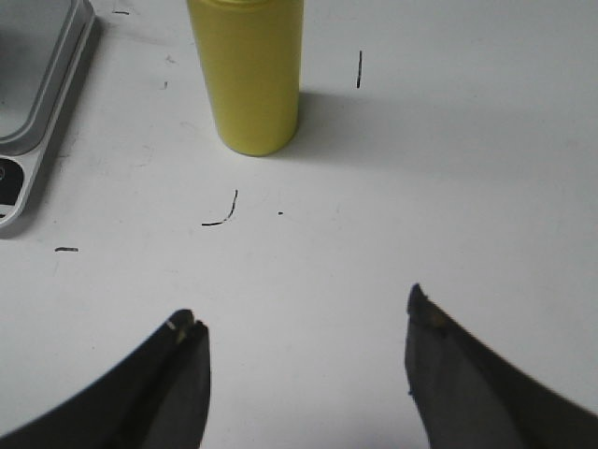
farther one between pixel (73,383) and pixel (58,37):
pixel (58,37)
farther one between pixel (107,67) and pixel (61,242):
pixel (107,67)
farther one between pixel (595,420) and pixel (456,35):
pixel (456,35)
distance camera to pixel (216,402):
28 centimetres
